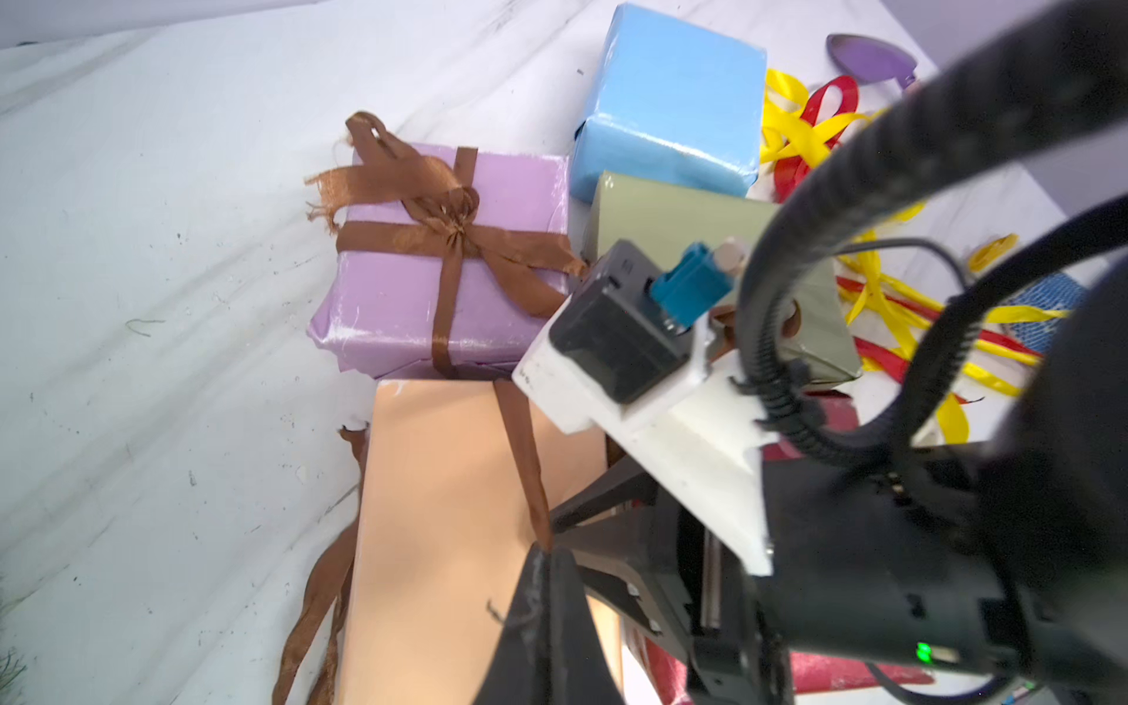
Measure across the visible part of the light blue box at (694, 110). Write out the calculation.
True size ≈ 13.4 cm
Edges: (588, 101), (761, 116)
Size in the image = √((761 - 588)² + (116 - 101)²) = 174 px
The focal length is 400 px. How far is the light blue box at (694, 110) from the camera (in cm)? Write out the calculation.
Distance from the camera = focal length · true size / size in the image = 400 · 13.4 / 174 = 30.8 cm
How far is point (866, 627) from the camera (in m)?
0.109
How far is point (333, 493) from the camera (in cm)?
25.5
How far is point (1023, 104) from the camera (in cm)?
3.7
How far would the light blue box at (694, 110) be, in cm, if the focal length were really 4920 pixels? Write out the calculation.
Distance from the camera = focal length · true size / size in the image = 4920 · 13.4 / 174 = 378.9 cm
